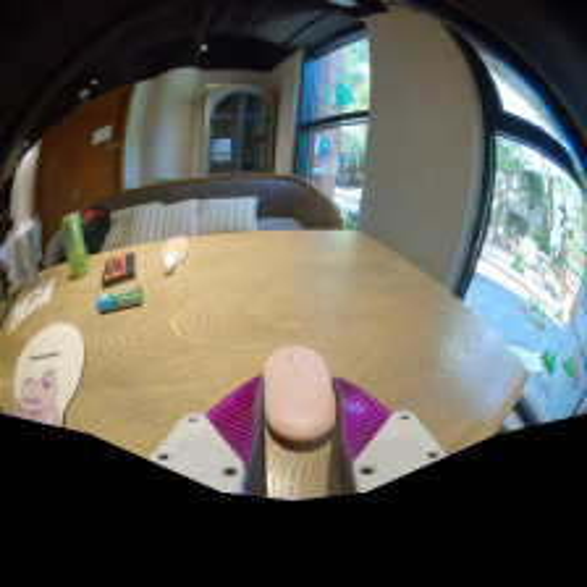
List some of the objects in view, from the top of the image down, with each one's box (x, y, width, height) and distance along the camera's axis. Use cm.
arched glass cabinet: [202, 86, 71, 90], 188.8 cm
brown sofa: [45, 173, 298, 94], 137.7 cm
striped cushion: [199, 197, 60, 39], 116.5 cm
striped cushion: [160, 199, 42, 39], 108.9 cm
striped cushion: [126, 202, 39, 44], 102.4 cm
striped cushion: [100, 207, 36, 45], 109.7 cm
black red box: [102, 252, 34, 36], 35.5 cm
blue green small package: [97, 286, 47, 28], 25.8 cm

